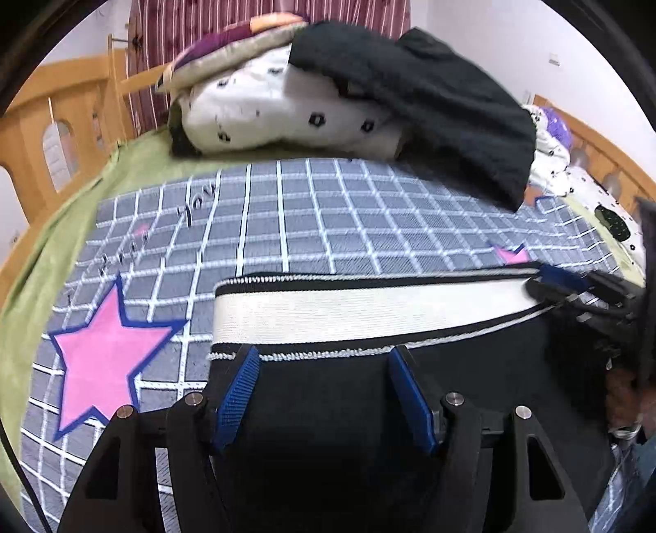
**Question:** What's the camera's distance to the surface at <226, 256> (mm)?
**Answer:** 233 mm from the camera.

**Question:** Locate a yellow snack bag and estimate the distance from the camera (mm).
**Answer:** This photo doesn't show any yellow snack bag.

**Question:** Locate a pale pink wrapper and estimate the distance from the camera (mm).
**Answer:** I can't spot any pale pink wrapper.

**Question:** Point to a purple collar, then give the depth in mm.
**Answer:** I can't see the purple collar here.

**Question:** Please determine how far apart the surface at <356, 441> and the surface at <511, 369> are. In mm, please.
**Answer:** It comes to 110 mm.

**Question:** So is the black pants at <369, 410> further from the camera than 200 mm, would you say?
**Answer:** No.

